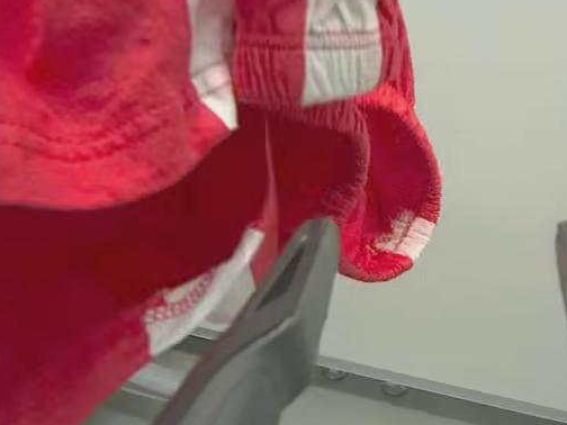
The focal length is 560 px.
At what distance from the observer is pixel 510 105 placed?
1.836ft

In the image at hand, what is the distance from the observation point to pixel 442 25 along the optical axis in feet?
1.853

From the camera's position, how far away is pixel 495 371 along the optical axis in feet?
2.282

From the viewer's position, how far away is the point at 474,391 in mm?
726

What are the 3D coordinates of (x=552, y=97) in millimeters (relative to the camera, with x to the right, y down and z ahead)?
(281, -122, 533)

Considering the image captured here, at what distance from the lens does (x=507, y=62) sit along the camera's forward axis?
545 millimetres

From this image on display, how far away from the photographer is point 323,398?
859 mm

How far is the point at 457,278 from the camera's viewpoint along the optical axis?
0.672 m

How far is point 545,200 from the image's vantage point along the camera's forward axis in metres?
0.578

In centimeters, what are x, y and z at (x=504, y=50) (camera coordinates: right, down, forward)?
(22.9, -17.2, 54.1)

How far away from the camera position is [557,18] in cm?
50.3

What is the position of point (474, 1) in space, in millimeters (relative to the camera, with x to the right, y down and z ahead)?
(194, -221, 538)
